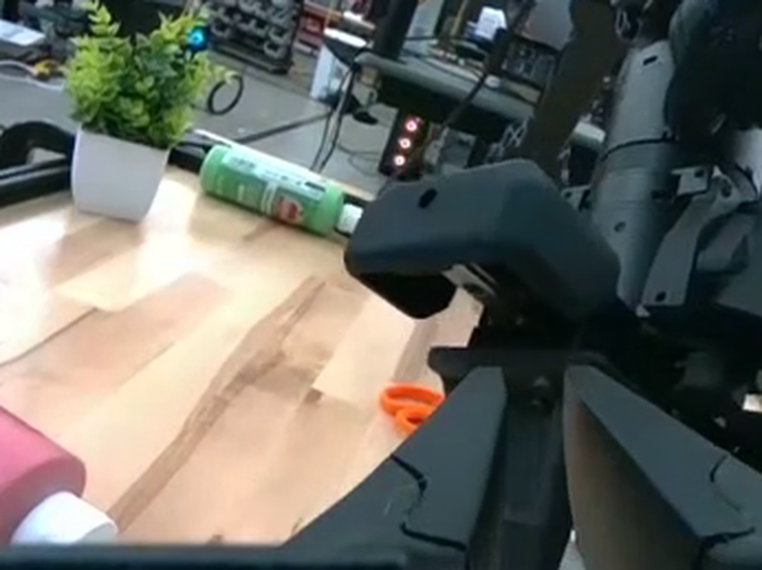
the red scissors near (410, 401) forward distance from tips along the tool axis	0.321 metres
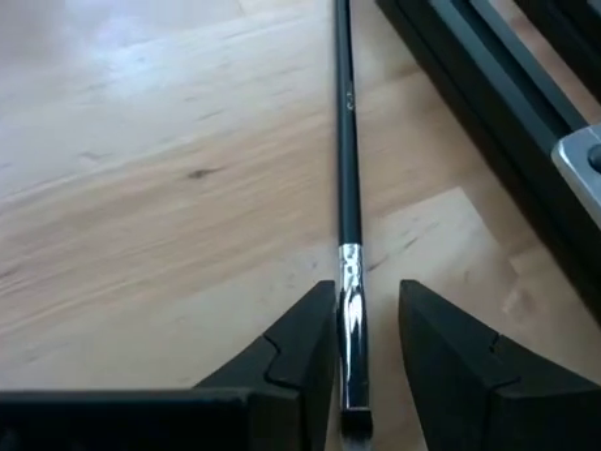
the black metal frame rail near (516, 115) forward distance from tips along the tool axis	0.031 metres
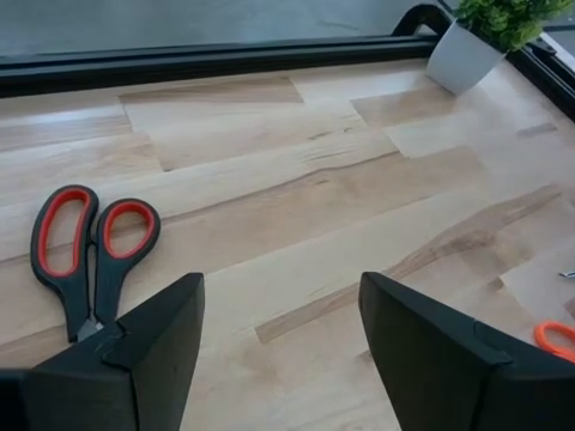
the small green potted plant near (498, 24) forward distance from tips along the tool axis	0.348 metres
